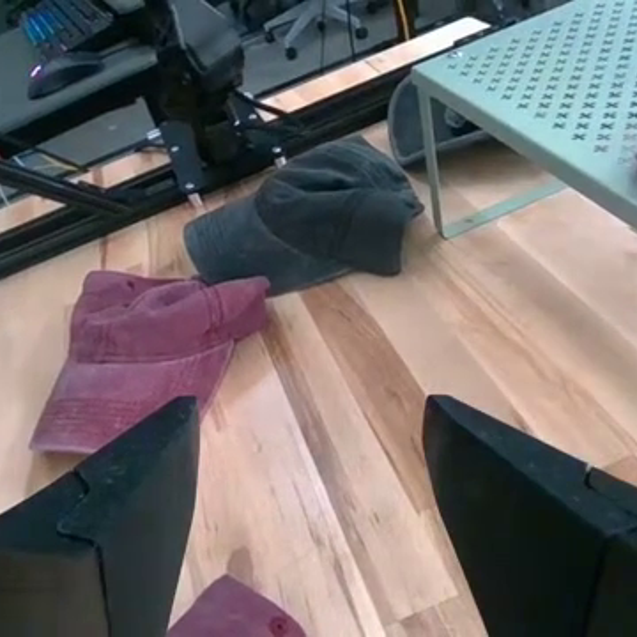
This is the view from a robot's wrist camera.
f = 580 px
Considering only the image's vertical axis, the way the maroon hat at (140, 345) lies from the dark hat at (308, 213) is down.
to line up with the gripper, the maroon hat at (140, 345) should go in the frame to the right.
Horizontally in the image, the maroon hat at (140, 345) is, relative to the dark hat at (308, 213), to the left.
